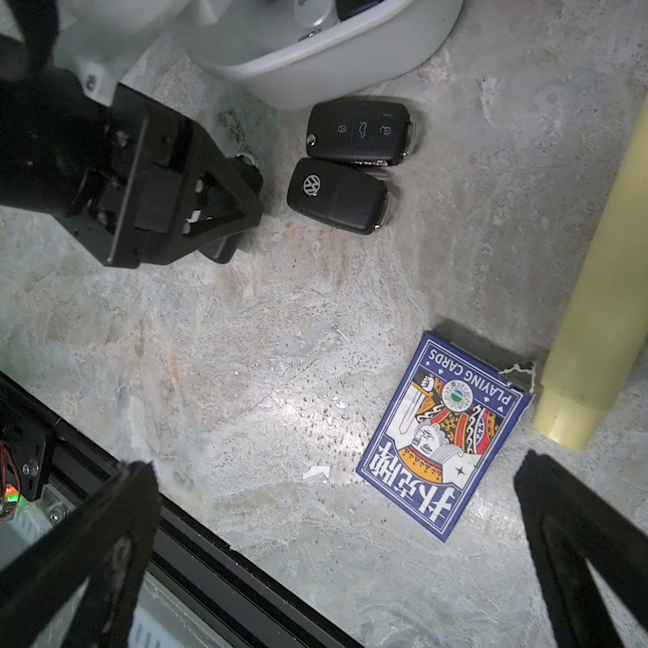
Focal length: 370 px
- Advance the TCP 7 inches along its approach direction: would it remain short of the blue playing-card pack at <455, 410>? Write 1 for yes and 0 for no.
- 0
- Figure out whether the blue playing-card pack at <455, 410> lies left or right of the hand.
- Right.
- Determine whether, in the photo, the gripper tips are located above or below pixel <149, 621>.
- Above.
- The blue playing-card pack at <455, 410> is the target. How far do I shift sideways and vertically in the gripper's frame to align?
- 2.5 inches to the right, 1.5 inches down.
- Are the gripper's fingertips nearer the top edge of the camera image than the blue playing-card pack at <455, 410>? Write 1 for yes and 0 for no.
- 0.
